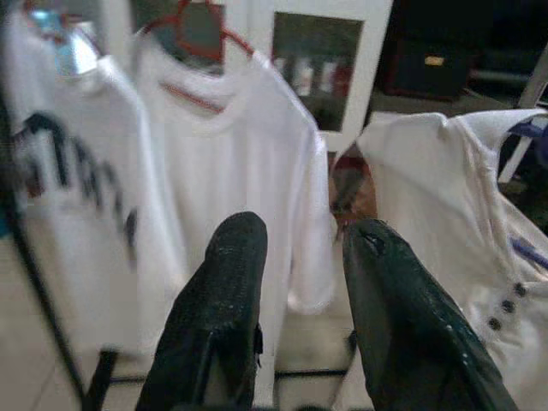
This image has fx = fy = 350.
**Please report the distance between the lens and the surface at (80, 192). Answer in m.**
0.474 m.

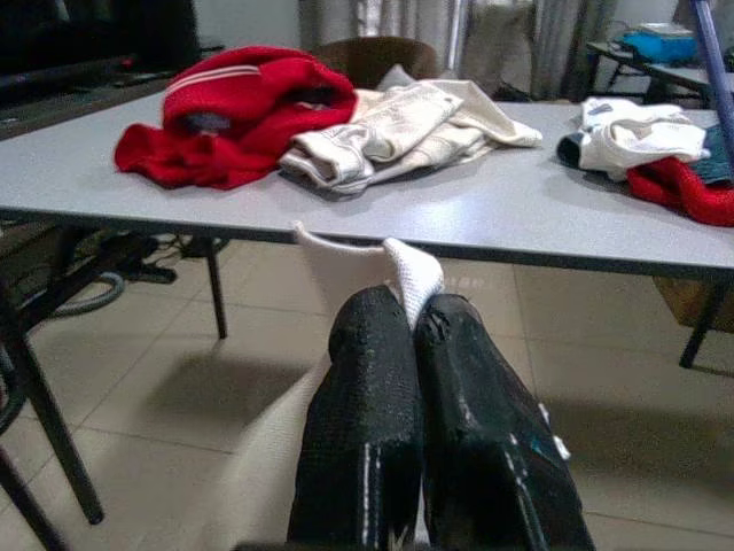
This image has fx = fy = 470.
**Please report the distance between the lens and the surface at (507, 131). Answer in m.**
0.687 m.

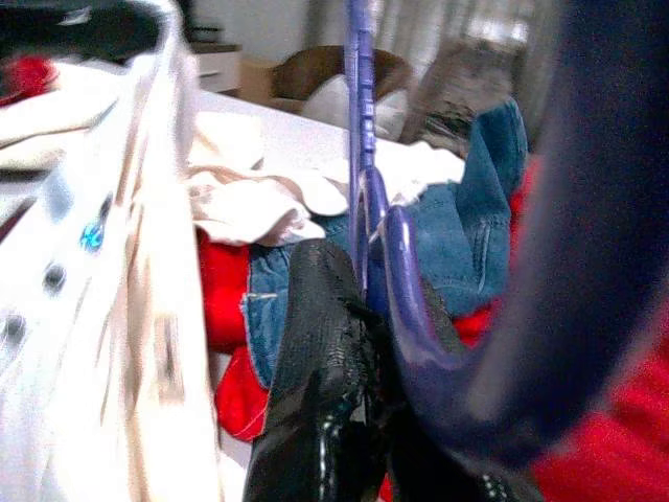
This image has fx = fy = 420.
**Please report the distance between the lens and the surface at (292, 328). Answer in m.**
0.068 m.

